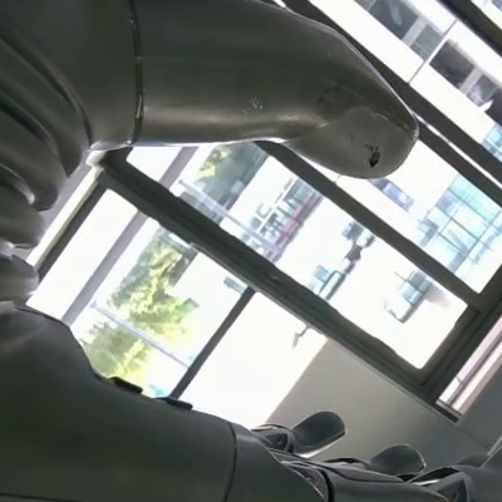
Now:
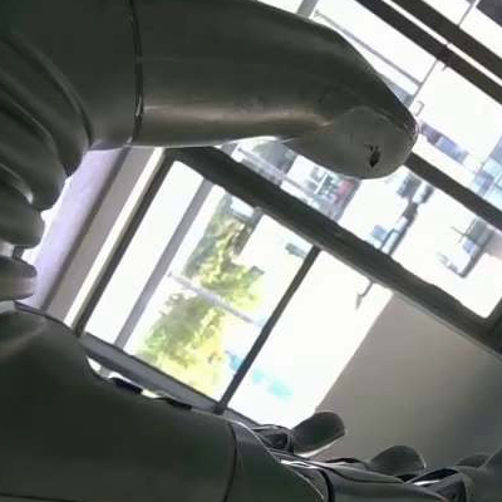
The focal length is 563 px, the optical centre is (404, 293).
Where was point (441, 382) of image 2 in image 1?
[371, 431]
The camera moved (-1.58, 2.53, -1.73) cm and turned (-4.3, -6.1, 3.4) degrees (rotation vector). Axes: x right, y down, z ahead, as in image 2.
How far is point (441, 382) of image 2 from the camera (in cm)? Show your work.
Match in image 1: (371, 431)
Lens distortion: small
Without the rotation = (371, 431) rotated by (4.3, 6.1, -3.4) degrees = (438, 387)
Disparity in y = 387 - 382 = 5 px, too small to triangulate
Estimated depth ≈ 303.0 cm
